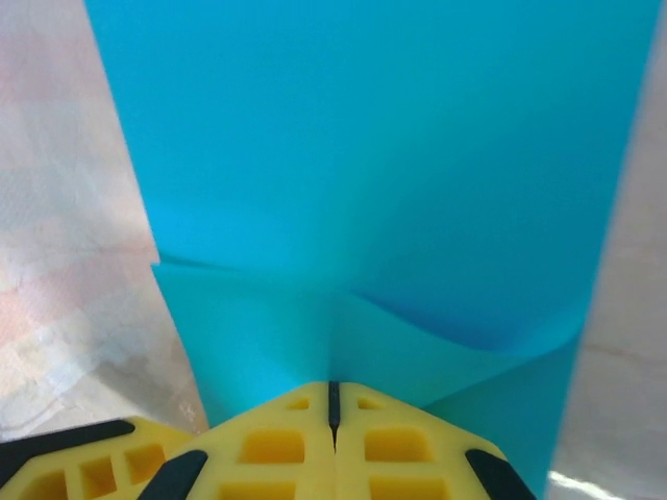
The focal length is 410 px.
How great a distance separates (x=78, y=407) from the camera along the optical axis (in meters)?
0.200

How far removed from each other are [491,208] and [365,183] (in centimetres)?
2.1

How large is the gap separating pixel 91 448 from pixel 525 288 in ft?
0.379

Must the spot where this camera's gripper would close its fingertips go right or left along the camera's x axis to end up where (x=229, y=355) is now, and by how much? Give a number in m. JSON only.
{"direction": "left", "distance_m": 0.028}

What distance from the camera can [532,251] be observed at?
60 millimetres

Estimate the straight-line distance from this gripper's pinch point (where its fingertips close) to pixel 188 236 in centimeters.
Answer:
5.4

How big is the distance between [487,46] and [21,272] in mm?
194

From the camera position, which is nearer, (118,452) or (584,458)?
(584,458)

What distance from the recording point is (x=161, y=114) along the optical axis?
3.55 inches

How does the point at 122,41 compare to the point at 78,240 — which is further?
the point at 78,240

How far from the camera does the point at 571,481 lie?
72 mm

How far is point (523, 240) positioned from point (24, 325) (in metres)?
0.225

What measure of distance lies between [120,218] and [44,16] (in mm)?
51

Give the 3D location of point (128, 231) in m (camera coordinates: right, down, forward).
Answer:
(-0.057, -0.006, 0.115)

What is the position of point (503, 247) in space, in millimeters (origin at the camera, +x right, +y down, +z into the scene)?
(27, -1, 62)

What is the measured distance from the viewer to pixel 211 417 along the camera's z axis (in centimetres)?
13.0

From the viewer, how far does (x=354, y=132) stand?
0.068 meters

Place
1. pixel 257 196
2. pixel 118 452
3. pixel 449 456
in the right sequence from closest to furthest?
pixel 449 456
pixel 257 196
pixel 118 452

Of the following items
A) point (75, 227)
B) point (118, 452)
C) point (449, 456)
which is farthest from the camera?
point (75, 227)

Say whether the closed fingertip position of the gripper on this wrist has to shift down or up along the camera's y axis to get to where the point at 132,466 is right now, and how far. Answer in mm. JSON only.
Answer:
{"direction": "down", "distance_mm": 23}

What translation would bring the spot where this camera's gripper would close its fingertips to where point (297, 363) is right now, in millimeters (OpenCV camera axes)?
(-9, -9, 4)

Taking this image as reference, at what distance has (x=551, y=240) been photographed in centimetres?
5.8

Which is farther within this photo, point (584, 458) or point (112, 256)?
point (112, 256)

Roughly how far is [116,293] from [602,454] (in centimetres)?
13.4

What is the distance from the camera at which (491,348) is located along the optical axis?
0.069 meters

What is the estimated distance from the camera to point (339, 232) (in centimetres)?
7.7

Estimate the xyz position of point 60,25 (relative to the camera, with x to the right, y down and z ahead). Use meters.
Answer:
(-0.064, -0.054, 0.096)
